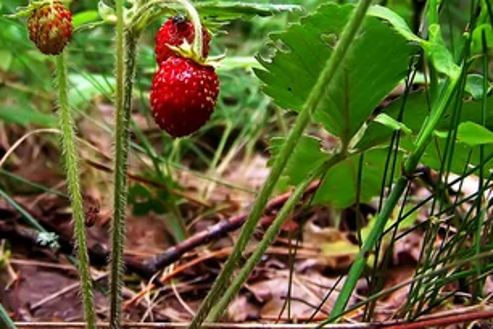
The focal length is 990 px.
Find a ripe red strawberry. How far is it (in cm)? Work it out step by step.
Location: (182, 95)
Edges: (174, 136), (192, 60)
Size in the image = sqrt((192 - 174)**2 + (136 - 60)**2) = 78 px
Actual size ~ 1.3 cm
Distance = focal length * actual size / size in the image = 990 * 1.3 / 78 = 16.5 cm
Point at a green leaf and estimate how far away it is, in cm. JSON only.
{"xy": [480, 115], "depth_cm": 19.2}
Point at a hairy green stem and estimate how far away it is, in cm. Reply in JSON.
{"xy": [79, 223], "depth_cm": 18.7}
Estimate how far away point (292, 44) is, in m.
0.188
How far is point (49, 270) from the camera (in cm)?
26.9
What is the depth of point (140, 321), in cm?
23.8
